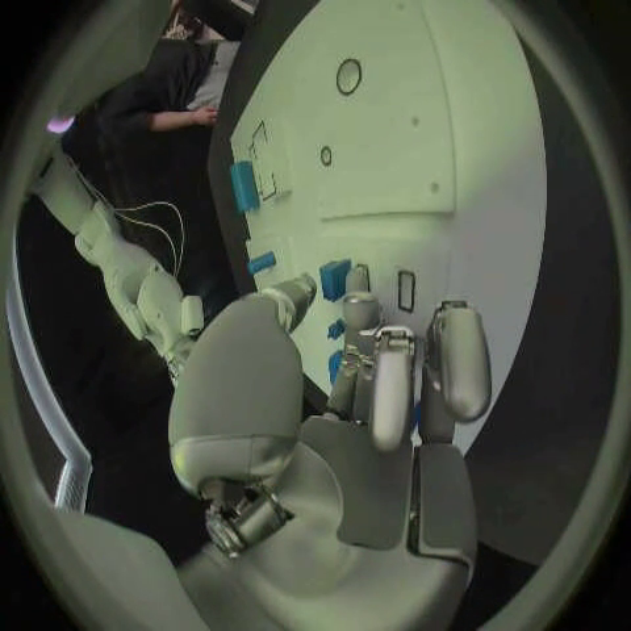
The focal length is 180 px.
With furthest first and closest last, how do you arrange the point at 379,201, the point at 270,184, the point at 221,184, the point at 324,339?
the point at 221,184 > the point at 324,339 > the point at 270,184 > the point at 379,201

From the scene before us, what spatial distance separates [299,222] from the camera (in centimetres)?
18.6

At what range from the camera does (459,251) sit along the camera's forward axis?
8.1cm

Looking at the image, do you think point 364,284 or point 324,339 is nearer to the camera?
point 364,284

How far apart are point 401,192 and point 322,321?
15.7cm

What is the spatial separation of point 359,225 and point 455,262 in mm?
73

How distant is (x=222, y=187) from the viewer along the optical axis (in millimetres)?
388

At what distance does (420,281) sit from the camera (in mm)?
104

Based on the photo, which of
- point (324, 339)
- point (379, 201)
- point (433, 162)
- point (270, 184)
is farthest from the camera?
point (324, 339)

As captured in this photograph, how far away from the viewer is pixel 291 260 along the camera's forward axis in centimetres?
22.4

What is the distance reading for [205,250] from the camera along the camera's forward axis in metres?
0.618

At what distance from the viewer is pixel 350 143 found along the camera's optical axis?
10.2 cm

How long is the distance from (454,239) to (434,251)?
14mm

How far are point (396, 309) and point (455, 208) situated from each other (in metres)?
0.069

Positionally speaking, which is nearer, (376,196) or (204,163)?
(376,196)

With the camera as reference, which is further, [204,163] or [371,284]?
[204,163]

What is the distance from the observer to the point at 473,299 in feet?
0.270

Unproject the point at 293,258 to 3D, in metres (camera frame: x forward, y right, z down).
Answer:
(0.218, -0.030, -0.057)

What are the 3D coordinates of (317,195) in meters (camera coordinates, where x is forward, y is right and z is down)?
(0.147, 0.000, -0.086)

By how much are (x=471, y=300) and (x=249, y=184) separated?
27.9 centimetres

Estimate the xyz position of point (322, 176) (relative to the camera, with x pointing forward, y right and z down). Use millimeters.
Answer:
(133, 4, -92)

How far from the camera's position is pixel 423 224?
0.093 meters

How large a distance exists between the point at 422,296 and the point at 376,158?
0.077 meters
